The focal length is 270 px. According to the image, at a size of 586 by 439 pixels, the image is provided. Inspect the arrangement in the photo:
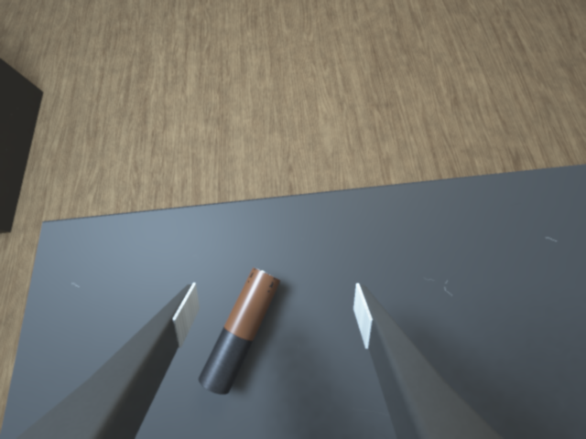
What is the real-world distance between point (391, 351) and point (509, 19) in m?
1.995

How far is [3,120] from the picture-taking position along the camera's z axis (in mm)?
1225

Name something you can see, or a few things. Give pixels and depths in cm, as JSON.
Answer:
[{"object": "battery", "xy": [238, 332], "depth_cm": 14.5}]

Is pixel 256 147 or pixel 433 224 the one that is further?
pixel 256 147

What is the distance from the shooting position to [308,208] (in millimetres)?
182

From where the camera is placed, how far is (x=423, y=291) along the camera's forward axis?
16.2 cm

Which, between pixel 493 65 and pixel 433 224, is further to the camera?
pixel 493 65

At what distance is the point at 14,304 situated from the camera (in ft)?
3.664

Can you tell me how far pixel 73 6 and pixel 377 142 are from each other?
197.4cm

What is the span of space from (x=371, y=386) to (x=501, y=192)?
0.478ft

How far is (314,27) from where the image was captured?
1.455m

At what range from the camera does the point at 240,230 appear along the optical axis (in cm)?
18.1

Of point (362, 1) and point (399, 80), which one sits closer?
point (399, 80)

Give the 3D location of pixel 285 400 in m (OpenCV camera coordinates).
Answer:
(-0.004, 0.100, 0.150)

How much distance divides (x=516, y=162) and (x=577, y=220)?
4.202ft

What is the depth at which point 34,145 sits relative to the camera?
1346 mm

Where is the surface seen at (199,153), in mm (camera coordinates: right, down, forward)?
(-439, -311, 1272)

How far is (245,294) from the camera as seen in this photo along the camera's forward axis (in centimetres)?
15.1
